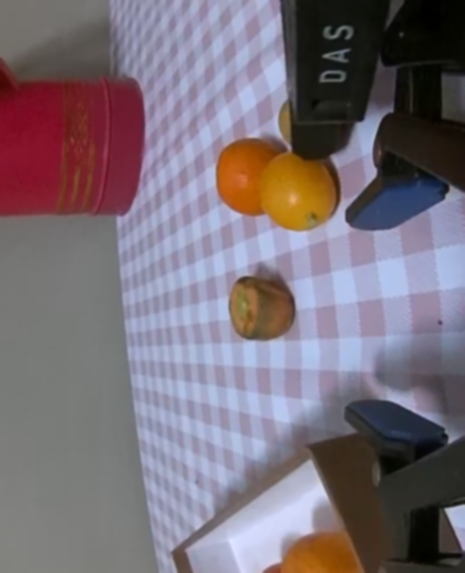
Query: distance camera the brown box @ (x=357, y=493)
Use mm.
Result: 144
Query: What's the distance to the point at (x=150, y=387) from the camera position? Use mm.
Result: 452
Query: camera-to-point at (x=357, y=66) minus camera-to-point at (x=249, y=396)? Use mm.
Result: -179
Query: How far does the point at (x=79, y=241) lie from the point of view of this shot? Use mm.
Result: 541
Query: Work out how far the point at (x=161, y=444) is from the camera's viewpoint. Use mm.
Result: 436
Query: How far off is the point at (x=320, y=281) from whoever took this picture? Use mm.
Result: 215
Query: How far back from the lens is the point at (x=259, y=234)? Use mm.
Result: 262
